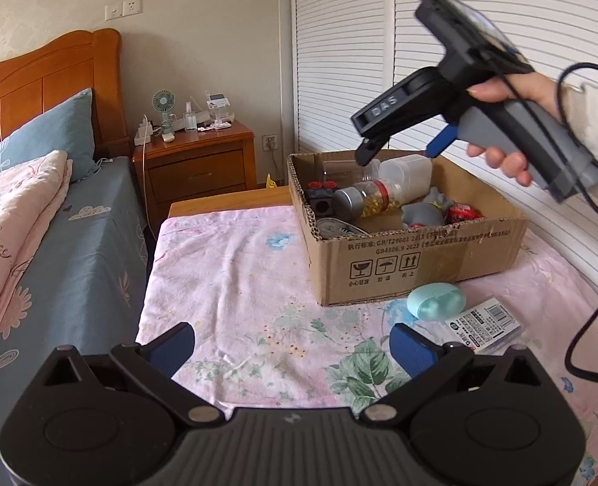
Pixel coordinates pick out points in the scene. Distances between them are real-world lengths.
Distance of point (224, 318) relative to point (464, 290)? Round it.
About 25 cm
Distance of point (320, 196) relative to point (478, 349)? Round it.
About 25 cm
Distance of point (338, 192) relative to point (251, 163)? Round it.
About 90 cm
